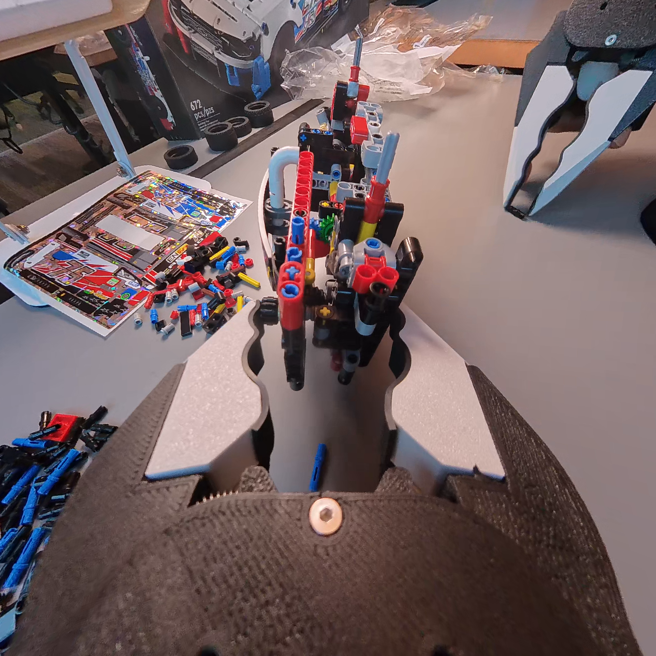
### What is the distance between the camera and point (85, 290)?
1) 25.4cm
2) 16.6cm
1

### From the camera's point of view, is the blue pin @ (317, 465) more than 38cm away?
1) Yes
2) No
2

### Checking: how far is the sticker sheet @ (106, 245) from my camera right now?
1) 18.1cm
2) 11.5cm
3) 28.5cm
3

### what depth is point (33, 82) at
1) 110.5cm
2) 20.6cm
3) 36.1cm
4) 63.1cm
1

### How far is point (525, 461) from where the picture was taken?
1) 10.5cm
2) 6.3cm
2

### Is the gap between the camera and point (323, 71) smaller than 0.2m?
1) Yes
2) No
2

